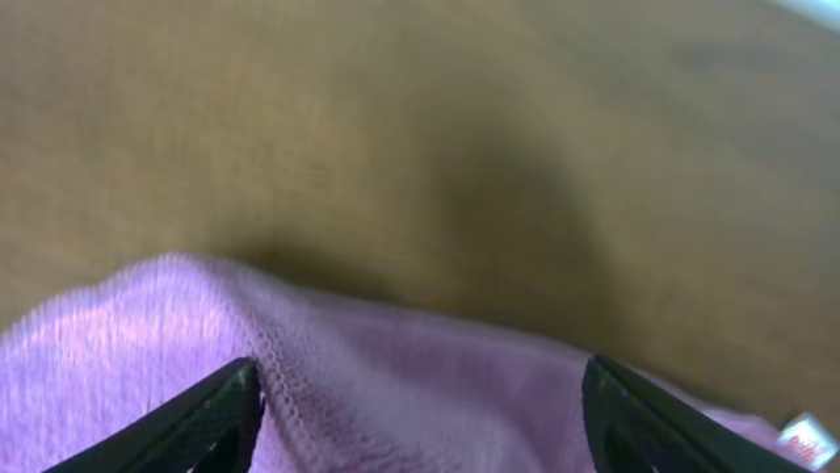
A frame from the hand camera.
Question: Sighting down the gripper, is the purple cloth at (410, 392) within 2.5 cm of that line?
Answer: no

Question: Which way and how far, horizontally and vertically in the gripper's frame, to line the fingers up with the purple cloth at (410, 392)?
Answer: left 0.2 cm, then down 4.0 cm

